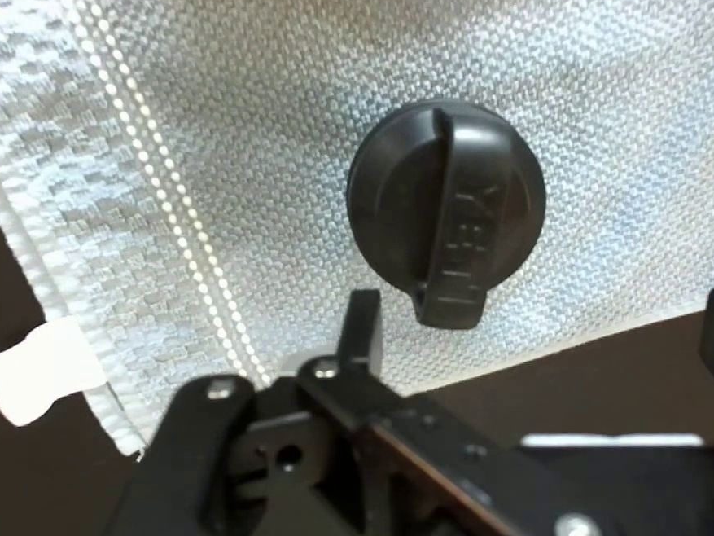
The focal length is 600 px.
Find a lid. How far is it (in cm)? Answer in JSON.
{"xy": [415, 199], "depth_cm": 20.5}
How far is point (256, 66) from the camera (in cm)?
24.0
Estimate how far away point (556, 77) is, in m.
0.261
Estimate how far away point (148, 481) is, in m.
0.086
